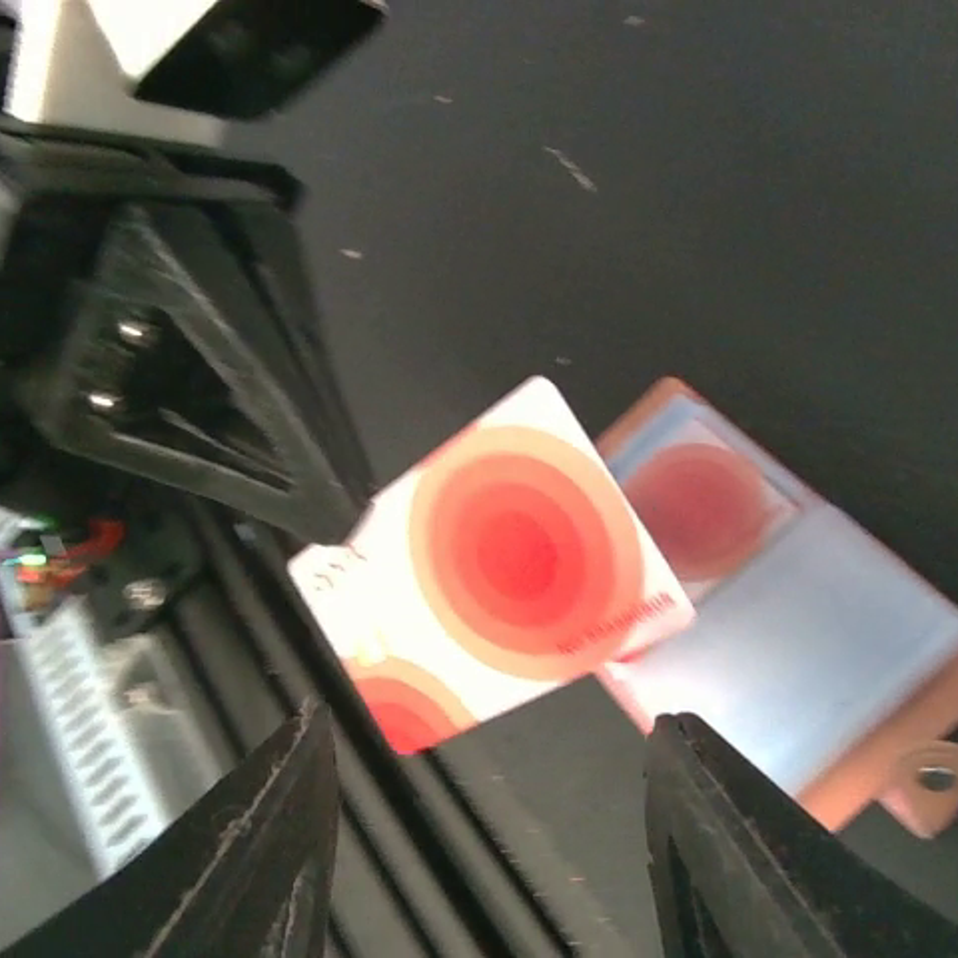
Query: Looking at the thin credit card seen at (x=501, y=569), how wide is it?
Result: 0.053 metres
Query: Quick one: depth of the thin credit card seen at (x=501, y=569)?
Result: 0.159 metres
